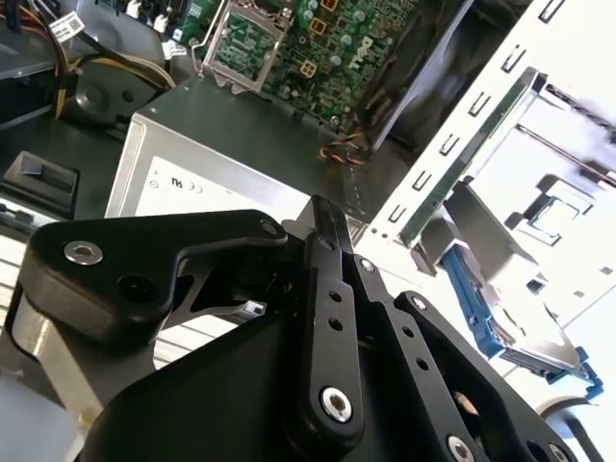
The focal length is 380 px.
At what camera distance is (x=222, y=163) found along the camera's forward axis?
20.9cm

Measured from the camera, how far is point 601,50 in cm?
31.4

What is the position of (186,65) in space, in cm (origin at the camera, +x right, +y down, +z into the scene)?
(-10.4, -14.1, 32.4)

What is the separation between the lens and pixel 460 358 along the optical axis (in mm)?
98

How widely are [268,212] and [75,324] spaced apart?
16.1 centimetres

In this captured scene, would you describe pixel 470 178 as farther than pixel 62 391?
Yes

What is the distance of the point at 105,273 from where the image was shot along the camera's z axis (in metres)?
0.069

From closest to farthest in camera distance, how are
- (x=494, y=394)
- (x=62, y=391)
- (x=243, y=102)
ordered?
(x=62, y=391) < (x=494, y=394) < (x=243, y=102)

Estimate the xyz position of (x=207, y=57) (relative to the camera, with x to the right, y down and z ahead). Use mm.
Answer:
(-76, -131, 287)

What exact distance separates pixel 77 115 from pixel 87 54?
0.190ft

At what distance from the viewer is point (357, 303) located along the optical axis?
0.108 meters

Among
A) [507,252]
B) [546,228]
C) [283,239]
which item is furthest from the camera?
[546,228]

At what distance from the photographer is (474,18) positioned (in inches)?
6.91

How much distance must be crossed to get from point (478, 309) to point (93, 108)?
14.91 inches

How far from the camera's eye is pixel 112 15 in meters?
0.306

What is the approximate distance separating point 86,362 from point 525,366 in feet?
1.069

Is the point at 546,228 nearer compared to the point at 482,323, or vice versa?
the point at 482,323

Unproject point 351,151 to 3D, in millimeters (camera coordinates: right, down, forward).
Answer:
(35, -61, 296)

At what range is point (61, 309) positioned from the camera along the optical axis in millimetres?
66

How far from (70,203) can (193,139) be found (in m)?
0.089

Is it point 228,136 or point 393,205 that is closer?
point 393,205

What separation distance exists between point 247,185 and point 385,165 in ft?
0.297

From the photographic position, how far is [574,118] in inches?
13.37
